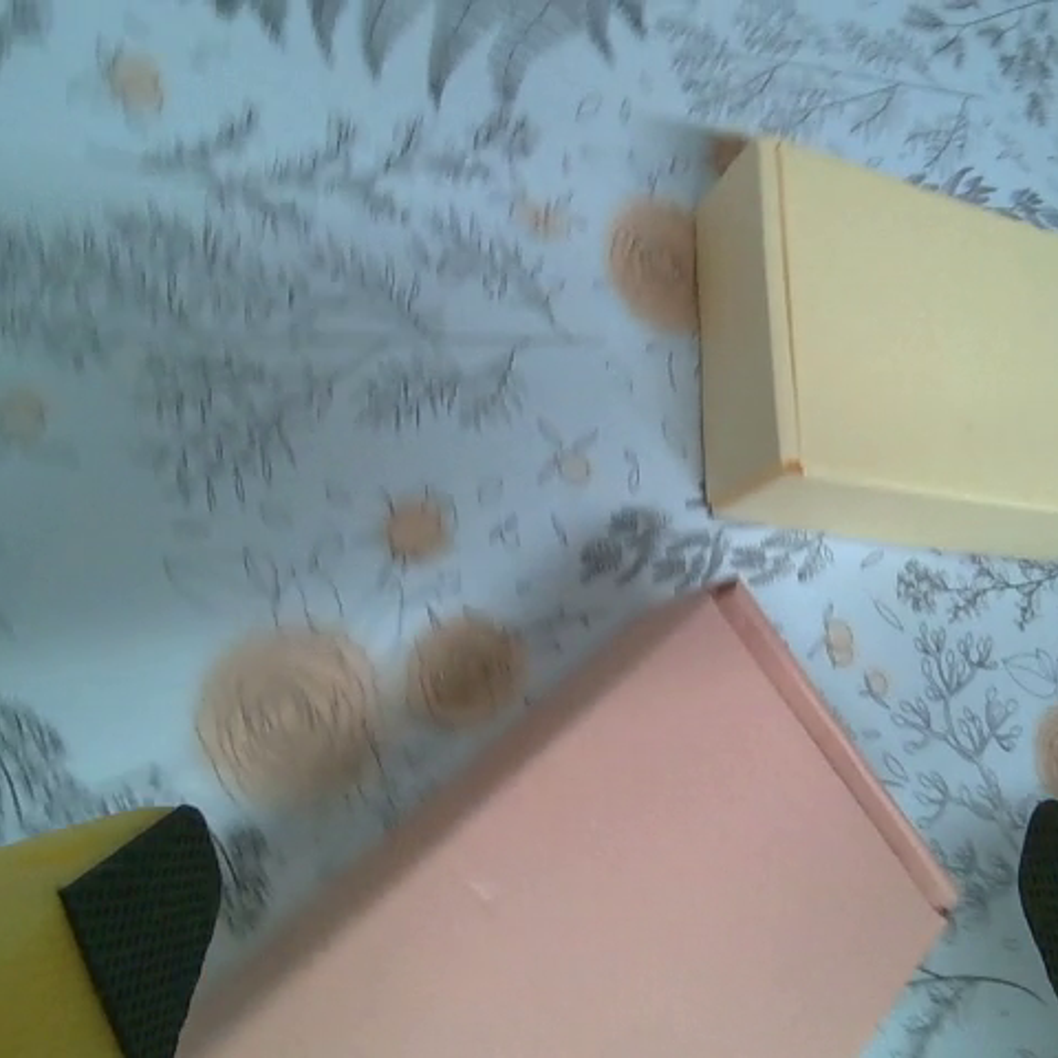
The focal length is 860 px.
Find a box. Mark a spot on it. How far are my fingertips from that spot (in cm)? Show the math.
Where the fingertips would meet: pixel (619, 844), depth ≈ 9.4 cm
Box: pixel (920, 358), depth ≈ 25.1 cm
Forward = object depth - fingertip depth = 25.1 - 9.4 = 15.7 cm
Right of the fingertips ≈ 9.1 cm
Down from the fingertips ≈ -8.5 cm
Straight-line distance = √(forward² + right² + down²) = √(15.7² + 9.1² + (-8.5)²) = 20.0 cm
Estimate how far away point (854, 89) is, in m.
0.33
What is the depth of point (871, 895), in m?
0.20
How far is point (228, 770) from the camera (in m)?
0.19
